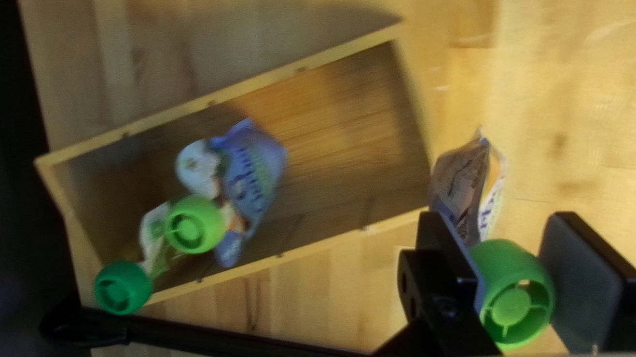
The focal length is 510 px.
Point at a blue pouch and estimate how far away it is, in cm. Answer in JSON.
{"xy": [251, 173], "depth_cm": 35.8}
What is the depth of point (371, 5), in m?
0.364
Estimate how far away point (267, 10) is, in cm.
38.3
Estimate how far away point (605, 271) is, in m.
0.125
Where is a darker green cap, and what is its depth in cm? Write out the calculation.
Pixel: (123, 287)
Edge pixels: (99, 305), (144, 271)
Apparent size = √((144 - 99)² + (305 - 271)²) = 56 px
Actual size ≈ 3.6 cm
Distance from the camera = focal length · actual size / apparent size = 510 · 3.6 / 56 = 32.8 cm
